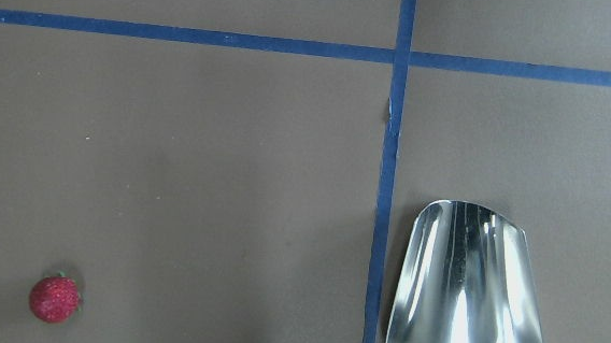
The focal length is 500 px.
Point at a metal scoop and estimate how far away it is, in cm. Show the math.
Pixel: (466, 312)
Endpoints: (395, 298), (535, 298)
Span in pixels = 535 - 395 = 140 px
Actual span: about 9.1 cm
Depth = focal length * actual span / span in pixels = 500 * 9.1 / 140 = 32.5 cm
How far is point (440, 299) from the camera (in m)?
0.328
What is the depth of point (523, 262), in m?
0.328
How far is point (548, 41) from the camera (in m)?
0.339
